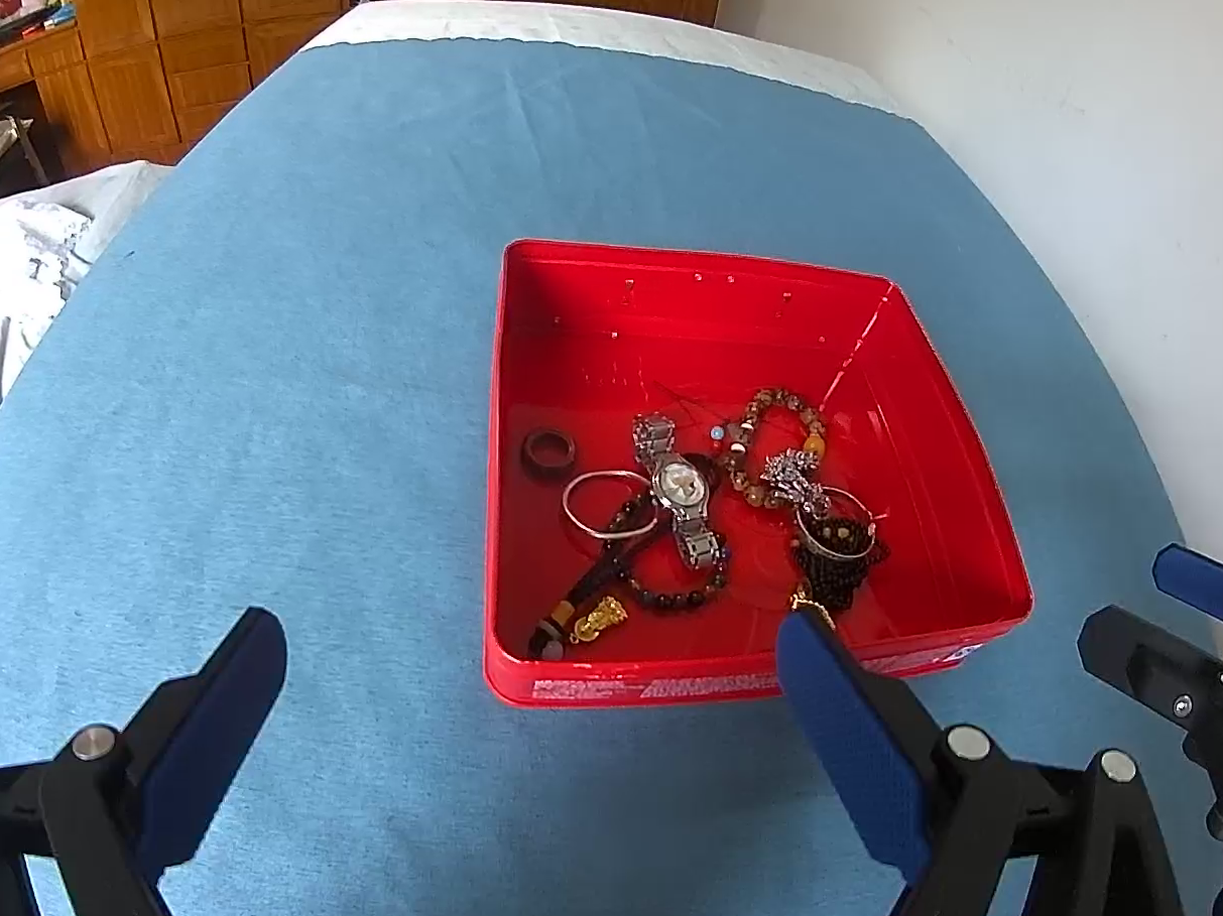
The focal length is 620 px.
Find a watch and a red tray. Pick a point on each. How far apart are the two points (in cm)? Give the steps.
Watch: pixel (677, 480), depth: about 29.7 cm
Red tray: pixel (604, 334), depth: about 37.9 cm
Difference across the image: about 9.0 cm
Depth difference = 37.9 - 29.7 = 8.2 cm
Straight-line distance = sqrt(difference across the image^2 + depth difference^2) = sqrt(9.0^2 + 8.2^2) = 12.2 cm
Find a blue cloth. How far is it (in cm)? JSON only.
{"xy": [251, 411], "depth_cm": 33.0}
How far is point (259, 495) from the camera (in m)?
0.298
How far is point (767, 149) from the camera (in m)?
0.583
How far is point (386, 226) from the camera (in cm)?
44.0
